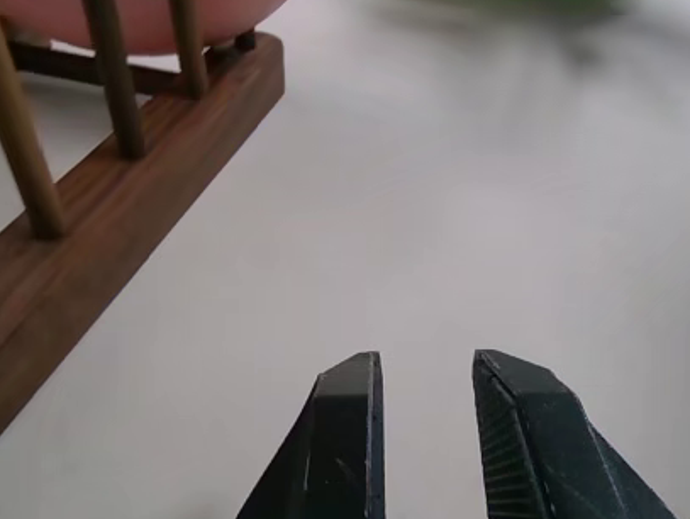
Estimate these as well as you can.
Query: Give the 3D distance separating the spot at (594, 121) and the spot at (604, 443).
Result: 22.6 centimeters
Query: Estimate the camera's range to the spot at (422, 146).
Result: 25.4 centimeters
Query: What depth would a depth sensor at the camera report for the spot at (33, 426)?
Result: 15.4 centimeters
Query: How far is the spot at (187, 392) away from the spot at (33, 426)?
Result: 3.6 centimeters
